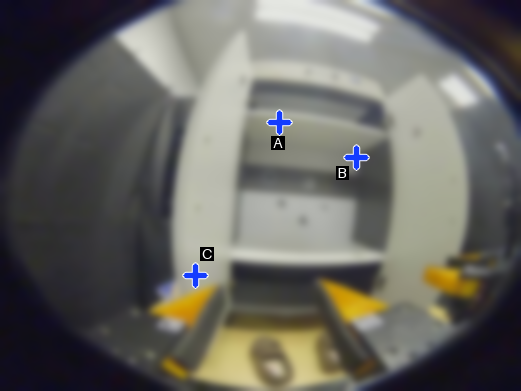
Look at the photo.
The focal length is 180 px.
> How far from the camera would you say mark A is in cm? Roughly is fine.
54 cm.
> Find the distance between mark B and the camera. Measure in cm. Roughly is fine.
72 cm.
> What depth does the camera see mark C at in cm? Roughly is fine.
20 cm.
